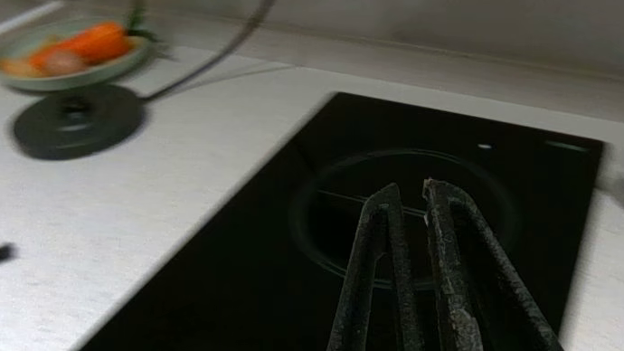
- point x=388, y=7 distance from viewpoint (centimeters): 67
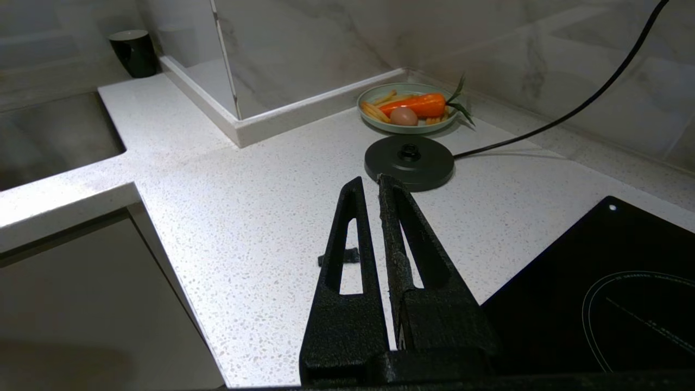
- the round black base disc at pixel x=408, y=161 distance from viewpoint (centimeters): 53
